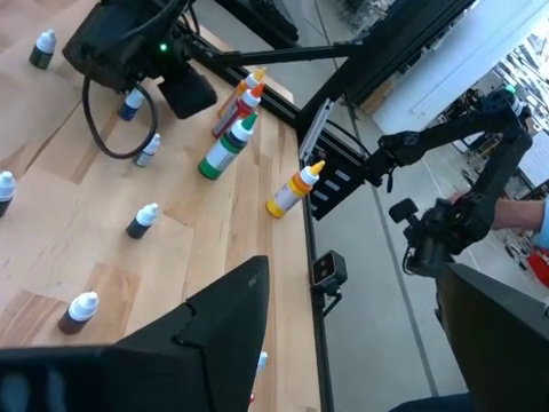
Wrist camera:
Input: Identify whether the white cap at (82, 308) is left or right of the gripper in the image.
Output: Left.
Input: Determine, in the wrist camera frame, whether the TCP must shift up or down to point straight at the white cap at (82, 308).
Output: Down.
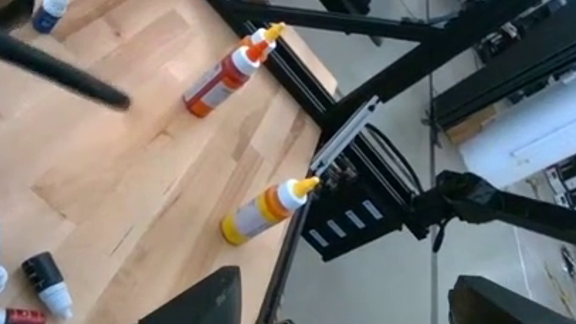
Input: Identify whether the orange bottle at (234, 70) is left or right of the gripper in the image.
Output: Left.
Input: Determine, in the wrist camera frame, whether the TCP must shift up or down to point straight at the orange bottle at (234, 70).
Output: Up.
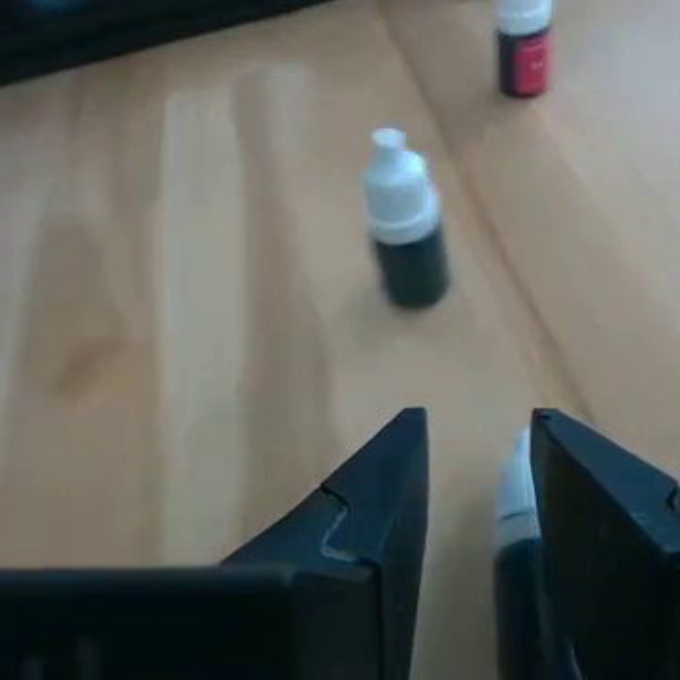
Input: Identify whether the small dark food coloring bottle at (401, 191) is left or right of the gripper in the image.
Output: Left.
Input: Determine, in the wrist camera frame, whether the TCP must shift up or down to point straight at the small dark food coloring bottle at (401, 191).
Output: Up.
